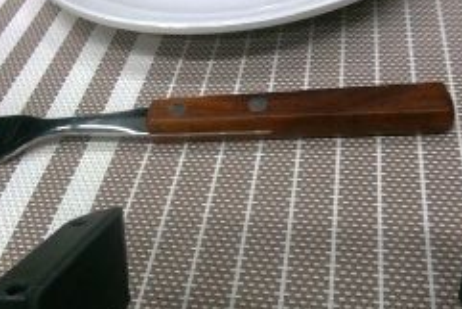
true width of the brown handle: 1.4 cm
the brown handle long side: 9.7 cm
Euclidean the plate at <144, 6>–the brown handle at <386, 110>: 11.1 cm
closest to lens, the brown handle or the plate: the brown handle
